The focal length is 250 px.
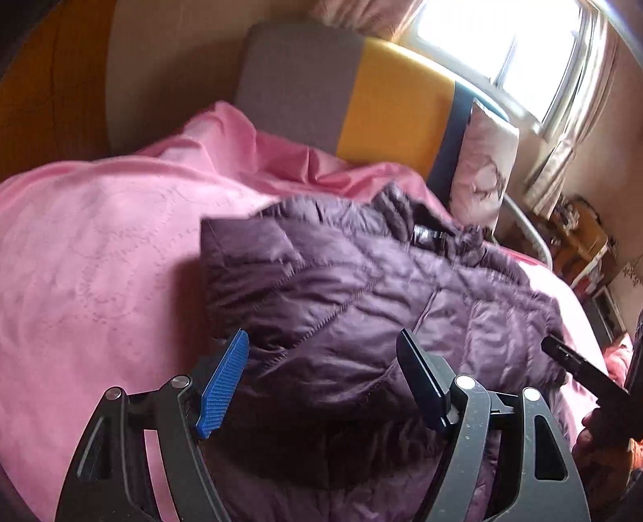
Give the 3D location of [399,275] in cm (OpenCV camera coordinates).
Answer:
(6.2, 1.1, 19.4)

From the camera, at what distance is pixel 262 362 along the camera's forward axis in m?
0.131

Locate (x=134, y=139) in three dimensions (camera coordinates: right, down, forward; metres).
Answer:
(-0.928, -0.612, 0.874)

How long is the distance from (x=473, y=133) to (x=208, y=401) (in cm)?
102.2

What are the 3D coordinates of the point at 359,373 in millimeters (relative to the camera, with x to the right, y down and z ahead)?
(21, 63, 128)

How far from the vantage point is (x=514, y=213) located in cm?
83.0

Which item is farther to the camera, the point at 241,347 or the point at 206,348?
the point at 206,348

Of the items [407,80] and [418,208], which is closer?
[418,208]

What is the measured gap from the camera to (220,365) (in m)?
0.083

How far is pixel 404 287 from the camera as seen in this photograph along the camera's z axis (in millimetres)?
185

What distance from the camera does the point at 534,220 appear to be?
1.347 m

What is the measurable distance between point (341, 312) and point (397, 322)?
0.040m

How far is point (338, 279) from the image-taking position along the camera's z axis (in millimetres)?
175

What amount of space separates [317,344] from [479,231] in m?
0.305

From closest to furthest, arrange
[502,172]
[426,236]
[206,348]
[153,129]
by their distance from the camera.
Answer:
1. [206,348]
2. [426,236]
3. [502,172]
4. [153,129]

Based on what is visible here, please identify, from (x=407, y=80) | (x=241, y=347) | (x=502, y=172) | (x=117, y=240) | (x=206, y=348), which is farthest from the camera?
(x=502, y=172)

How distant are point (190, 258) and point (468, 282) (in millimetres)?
267

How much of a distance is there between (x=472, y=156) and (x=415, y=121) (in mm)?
252

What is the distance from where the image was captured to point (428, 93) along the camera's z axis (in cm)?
69.2

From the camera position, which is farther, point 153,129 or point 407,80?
point 153,129

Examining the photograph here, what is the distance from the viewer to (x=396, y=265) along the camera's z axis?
201 mm

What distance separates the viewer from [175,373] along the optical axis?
5.63 inches

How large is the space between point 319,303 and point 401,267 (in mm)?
83
